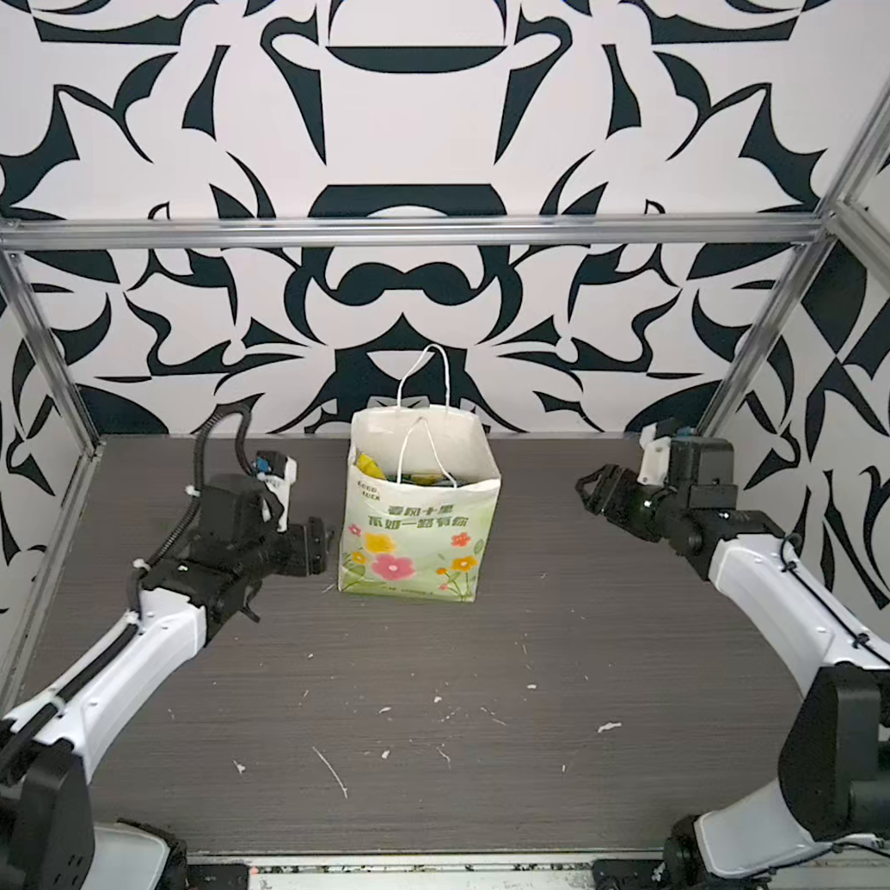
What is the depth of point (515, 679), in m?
0.934
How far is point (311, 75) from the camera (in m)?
0.810
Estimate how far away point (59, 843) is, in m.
0.437
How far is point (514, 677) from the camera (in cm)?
94.0
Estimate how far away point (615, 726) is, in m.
0.888
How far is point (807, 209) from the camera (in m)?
0.943
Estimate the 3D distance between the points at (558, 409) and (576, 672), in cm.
52.0
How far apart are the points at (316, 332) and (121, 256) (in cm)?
32.3
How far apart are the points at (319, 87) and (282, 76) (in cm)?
4.7
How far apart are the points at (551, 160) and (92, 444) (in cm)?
94.2
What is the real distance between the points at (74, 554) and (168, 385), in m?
0.343
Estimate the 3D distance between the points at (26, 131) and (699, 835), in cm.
116.8
